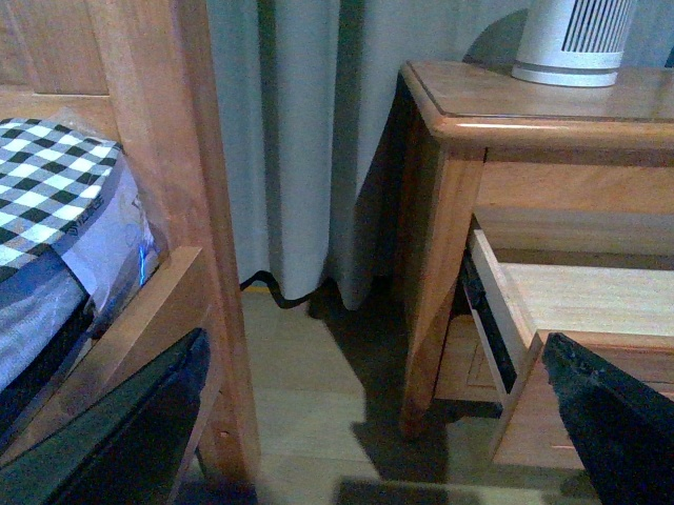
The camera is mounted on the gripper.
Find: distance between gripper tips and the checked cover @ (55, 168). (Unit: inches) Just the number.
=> 11
